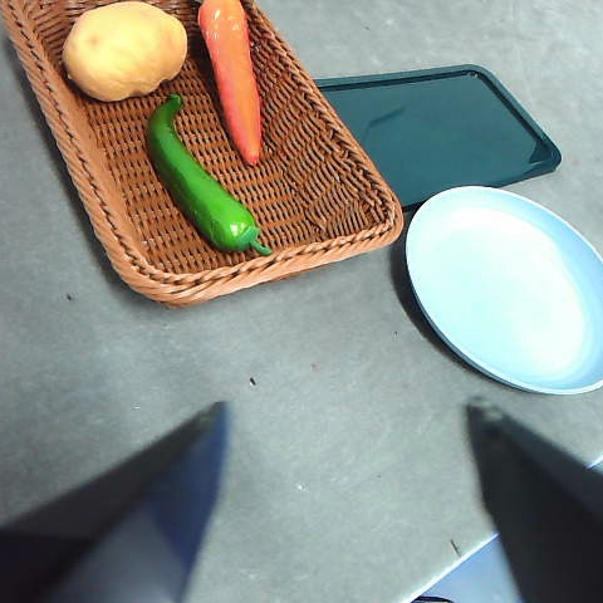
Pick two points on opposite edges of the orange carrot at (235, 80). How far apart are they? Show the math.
Actual size ≈ 3.0 cm
Opposite edges: (218, 85), (256, 75)
Size in the image = √((256 - 218)² + (85 - 75)²) = 39 px
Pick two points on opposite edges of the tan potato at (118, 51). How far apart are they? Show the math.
Actual size ≈ 9.0 cm
Opposite edges: (64, 64), (186, 35)
Size in the image = √((186 - 64)² + (64 - 35)²) = 125 px
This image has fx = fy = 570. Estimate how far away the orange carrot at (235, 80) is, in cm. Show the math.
Distance from the camera = focal length · actual size / size in the image = 570 · 3.0 / 39 = 43.8 cm
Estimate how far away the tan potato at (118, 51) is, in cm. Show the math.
Distance from the camera = focal length · actual size / size in the image = 570 · 9.0 / 125 = 41.0 cm
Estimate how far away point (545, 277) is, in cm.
50.5
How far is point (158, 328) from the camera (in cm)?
35.8
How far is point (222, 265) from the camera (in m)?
0.387
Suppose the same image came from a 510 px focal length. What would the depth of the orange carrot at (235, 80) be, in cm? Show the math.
Distance from the camera = focal length · actual size / size in the image = 510 · 3.0 / 39 = 39.2 cm
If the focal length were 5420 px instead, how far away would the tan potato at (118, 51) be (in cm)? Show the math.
Distance from the camera = focal length · actual size / size in the image = 5420 · 9.0 / 125 = 390.2 cm
